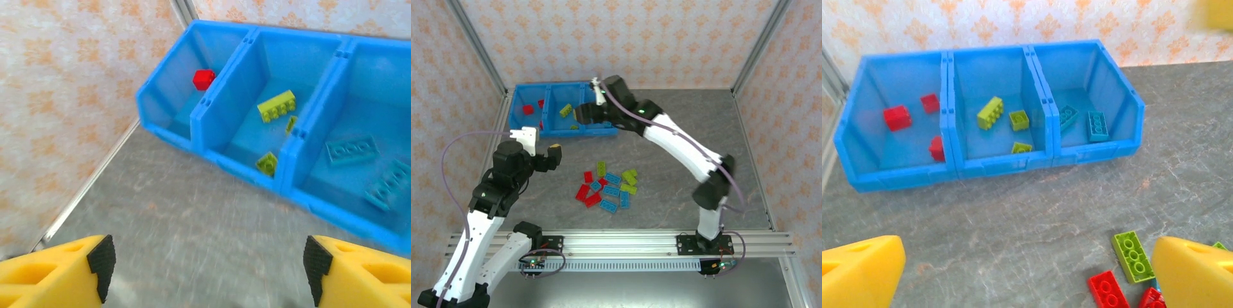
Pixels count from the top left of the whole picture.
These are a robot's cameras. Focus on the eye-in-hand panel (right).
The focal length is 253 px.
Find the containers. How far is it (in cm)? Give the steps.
Position in the image: (1002, 163)
Endpoints: (839, 125), (1143, 104)
Apparent size = sqrt((1143 - 839)^2 + (125 - 104)^2) = 305 px
Actual size: about 45.5 cm
Depth = focal length * actual size / apparent size = 253 * 45.5 / 305 = 37.7 cm
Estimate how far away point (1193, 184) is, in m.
0.443
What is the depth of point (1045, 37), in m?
0.594
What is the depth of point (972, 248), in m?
0.365
